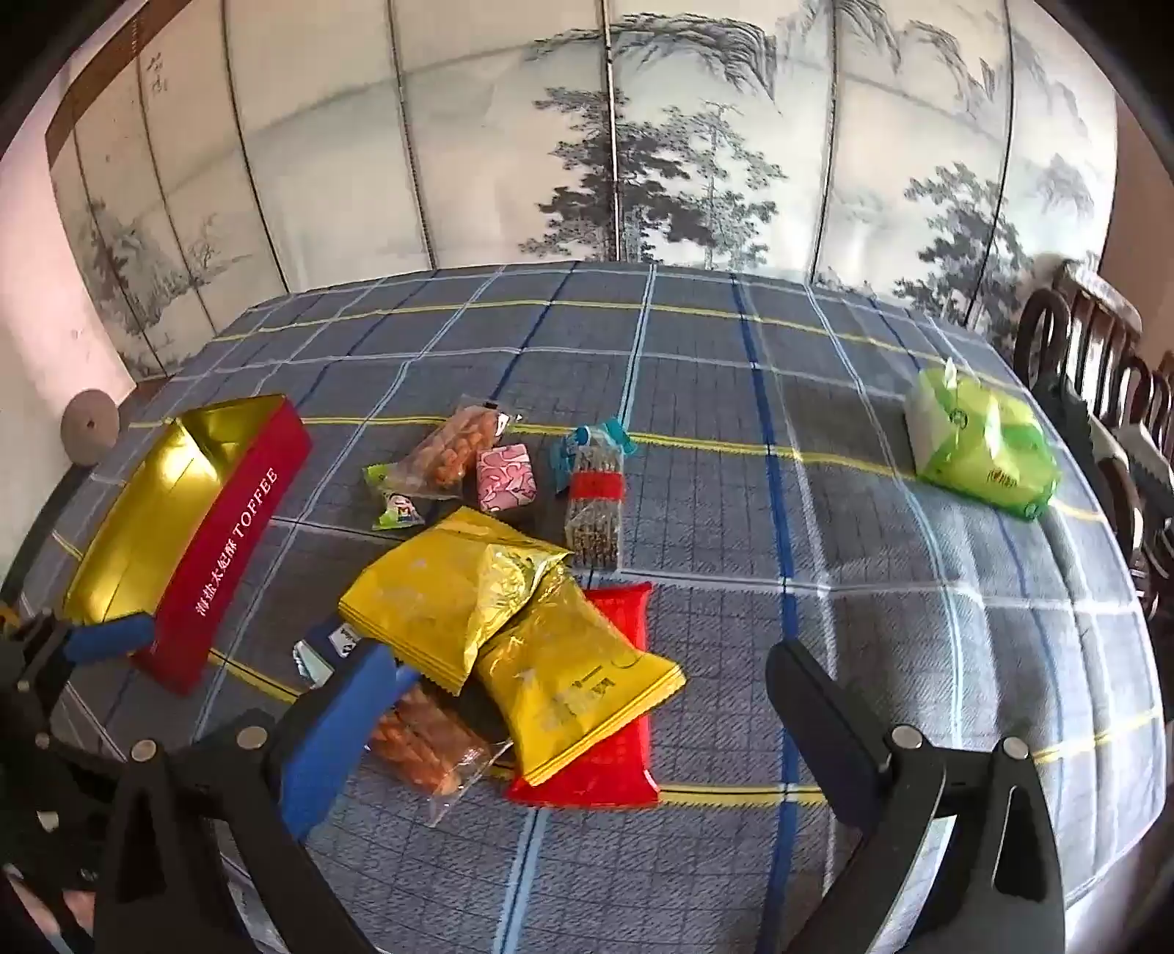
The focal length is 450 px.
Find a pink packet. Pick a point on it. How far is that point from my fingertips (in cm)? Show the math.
Where the fingertips would meet: at (581, 631), depth ≈ 12.9 cm
Pink packet: at (507, 485), depth ≈ 25.0 cm
Forward = object depth − fingertip depth = 25.0 − 12.9 = 12.1 cm
Right of the fingertips ≈ -4.0 cm
Down from the fingertips ≈ -4.9 cm
Distance = √(forward² + right² + down²) = √(12.1² + (-4.0)² + (-4.9)²) = 13.7 cm
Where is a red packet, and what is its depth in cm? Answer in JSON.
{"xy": [609, 776], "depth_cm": 15.9}
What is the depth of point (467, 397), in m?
0.339
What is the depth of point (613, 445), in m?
0.252
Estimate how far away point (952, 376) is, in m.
0.238
